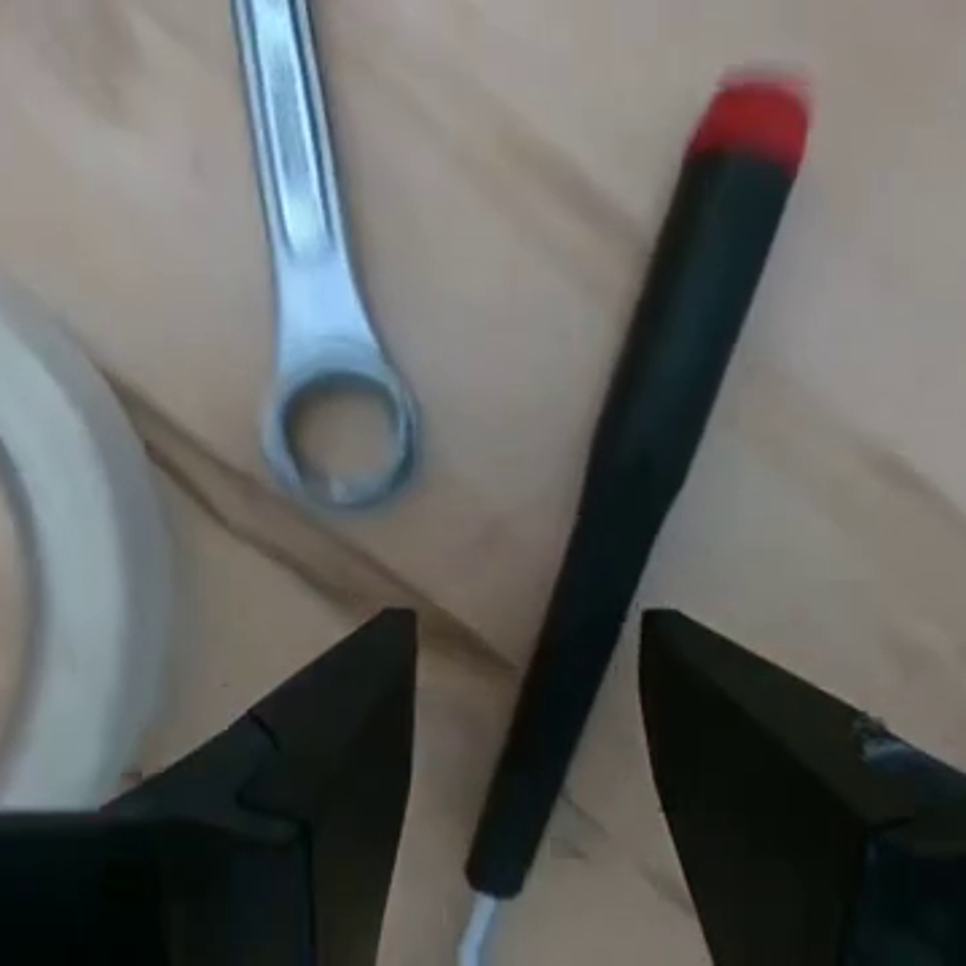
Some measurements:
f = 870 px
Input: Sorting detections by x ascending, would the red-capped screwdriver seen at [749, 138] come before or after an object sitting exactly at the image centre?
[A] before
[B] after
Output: [B] after
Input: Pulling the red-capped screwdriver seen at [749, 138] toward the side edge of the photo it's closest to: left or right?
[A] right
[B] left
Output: [A] right
